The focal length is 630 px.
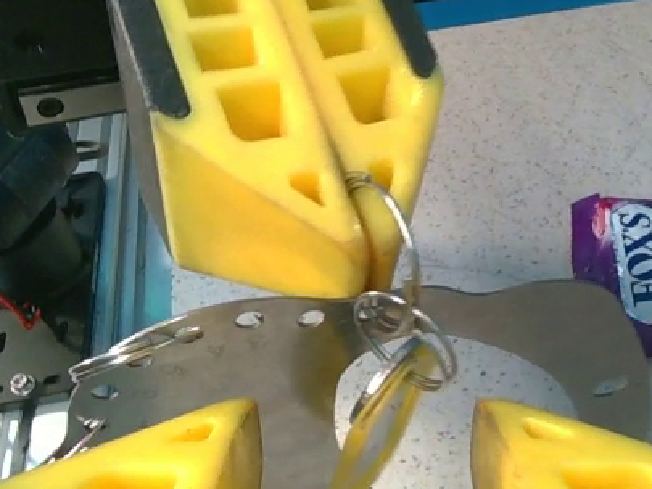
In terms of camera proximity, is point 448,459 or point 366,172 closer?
point 366,172

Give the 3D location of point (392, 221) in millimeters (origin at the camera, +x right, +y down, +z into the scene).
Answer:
(10, -4, 96)

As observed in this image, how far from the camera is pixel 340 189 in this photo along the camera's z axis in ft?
0.312

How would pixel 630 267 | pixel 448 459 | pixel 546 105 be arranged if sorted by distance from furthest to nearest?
1. pixel 546 105
2. pixel 630 267
3. pixel 448 459

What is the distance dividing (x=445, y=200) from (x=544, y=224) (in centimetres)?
7.7

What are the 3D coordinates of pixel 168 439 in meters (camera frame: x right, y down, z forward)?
(-0.019, 0.024, 0.080)

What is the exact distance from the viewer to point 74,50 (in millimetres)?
135

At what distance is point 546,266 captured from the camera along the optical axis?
0.441 meters

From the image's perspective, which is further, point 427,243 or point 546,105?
point 546,105

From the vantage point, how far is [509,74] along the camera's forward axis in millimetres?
584

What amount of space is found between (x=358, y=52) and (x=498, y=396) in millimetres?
329

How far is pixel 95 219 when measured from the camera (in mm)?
490

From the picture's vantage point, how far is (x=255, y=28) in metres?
0.103

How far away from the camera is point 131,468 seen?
0.074 metres

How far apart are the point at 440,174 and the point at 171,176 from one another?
1.403ft

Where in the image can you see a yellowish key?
[379,441]

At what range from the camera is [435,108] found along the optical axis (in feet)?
0.349

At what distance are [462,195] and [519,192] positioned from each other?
0.045m
